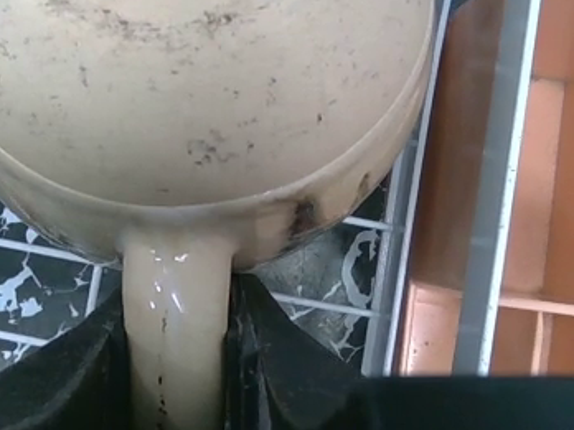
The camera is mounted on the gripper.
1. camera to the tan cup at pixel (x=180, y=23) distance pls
9.9 centimeters.
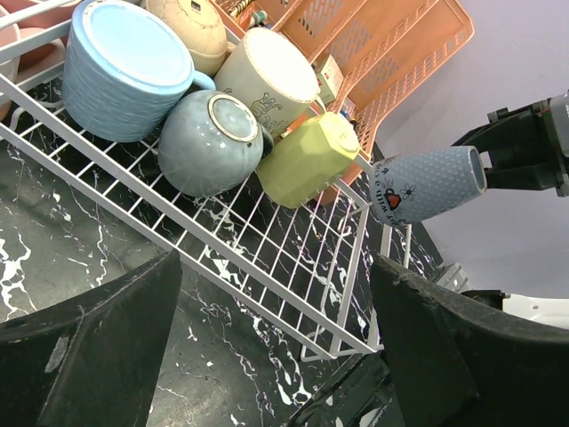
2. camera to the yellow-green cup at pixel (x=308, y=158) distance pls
38.1 centimeters.
